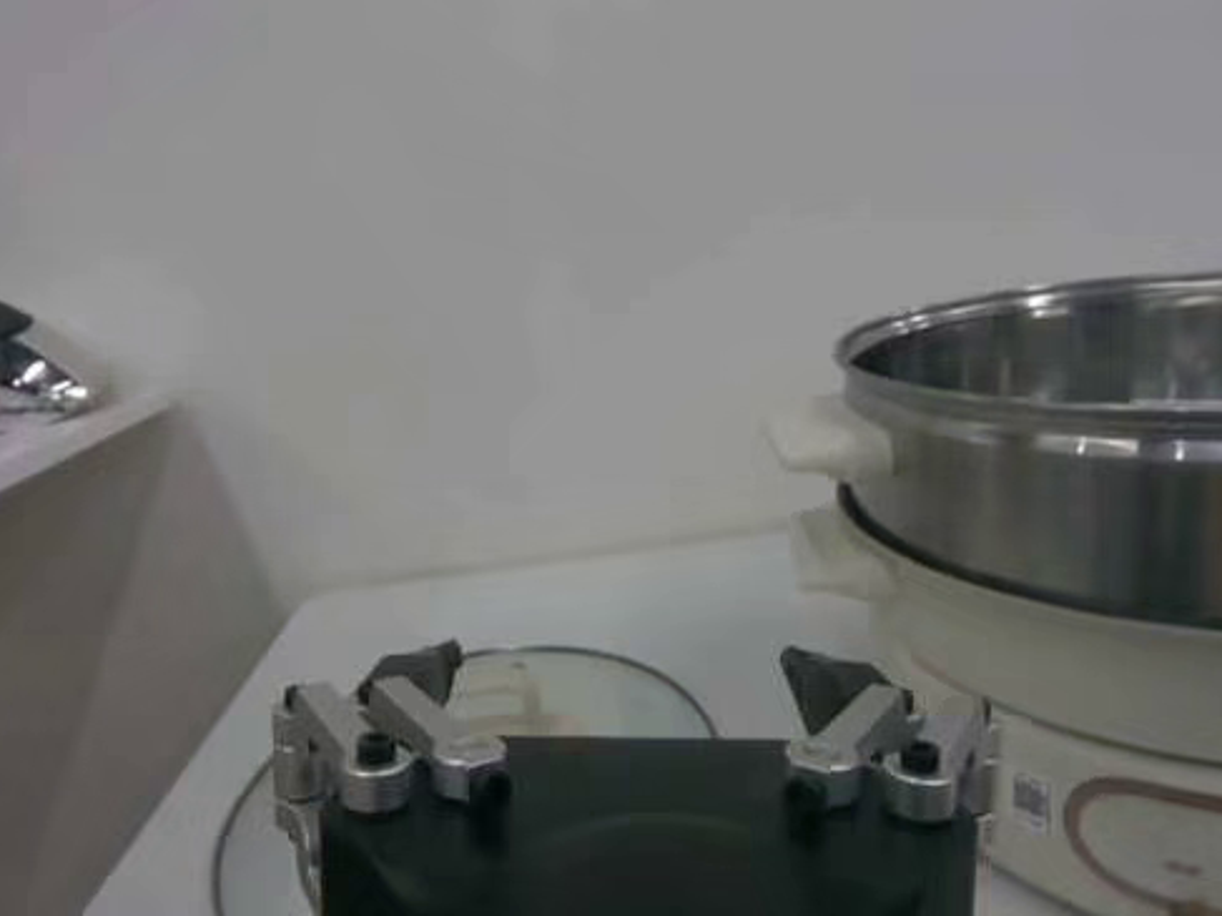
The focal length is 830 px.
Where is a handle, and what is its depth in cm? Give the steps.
Position in the image: (826, 442)
Edge pixels: (769, 437), (889, 437)
Span in pixels = 889 − 769 = 120 px
Real span ≈ 5.2 cm
Depth = focal length × real span / span in pixels = 830 × 5.2 / 120 = 36.0 cm
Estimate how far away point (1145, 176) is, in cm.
66.0
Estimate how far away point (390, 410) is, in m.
0.719
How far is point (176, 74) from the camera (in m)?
0.639
